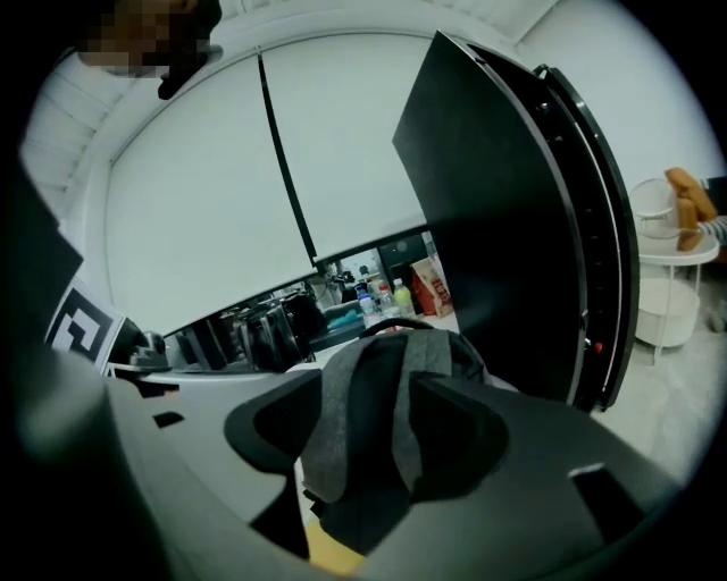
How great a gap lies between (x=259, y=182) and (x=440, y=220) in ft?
2.466

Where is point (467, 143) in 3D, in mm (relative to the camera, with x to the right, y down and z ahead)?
(175, -247, 213)

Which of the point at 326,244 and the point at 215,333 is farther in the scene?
the point at 215,333

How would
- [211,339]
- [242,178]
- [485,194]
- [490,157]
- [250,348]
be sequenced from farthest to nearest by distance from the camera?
[211,339], [242,178], [250,348], [485,194], [490,157]

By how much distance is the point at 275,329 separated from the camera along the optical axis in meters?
0.586

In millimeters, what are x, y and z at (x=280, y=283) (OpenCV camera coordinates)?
(-350, -24, 671)

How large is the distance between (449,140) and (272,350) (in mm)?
778

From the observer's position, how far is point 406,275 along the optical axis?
1.040m

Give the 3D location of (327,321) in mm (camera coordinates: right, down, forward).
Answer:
(-260, 233, 1194)

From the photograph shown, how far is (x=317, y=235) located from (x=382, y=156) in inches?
18.39

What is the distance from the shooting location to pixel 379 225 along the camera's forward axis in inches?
27.03

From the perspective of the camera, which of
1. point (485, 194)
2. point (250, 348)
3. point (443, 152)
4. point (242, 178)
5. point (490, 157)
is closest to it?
point (490, 157)

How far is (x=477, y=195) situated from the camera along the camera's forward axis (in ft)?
0.824

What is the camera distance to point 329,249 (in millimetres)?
678

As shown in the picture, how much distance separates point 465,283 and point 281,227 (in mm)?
690

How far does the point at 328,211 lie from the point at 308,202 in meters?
0.096

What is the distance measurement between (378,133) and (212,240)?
2.998 ft

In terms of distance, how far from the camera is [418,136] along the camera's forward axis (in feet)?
1.028

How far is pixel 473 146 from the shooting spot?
207mm

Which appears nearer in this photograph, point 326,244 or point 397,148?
point 397,148

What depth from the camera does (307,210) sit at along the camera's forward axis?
0.654 metres

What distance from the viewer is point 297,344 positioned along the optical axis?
0.599 metres

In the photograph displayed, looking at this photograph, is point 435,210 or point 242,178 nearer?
point 435,210
